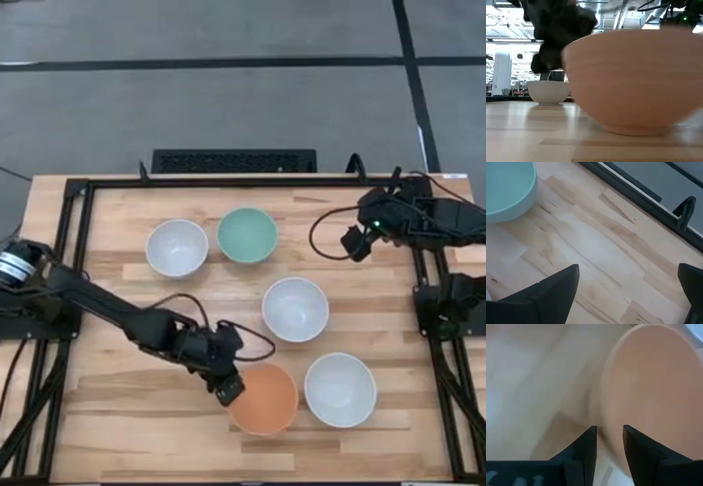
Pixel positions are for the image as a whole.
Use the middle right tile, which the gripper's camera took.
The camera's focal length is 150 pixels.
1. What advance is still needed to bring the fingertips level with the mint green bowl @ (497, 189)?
22.1 cm
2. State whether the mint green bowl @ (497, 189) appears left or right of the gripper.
Left
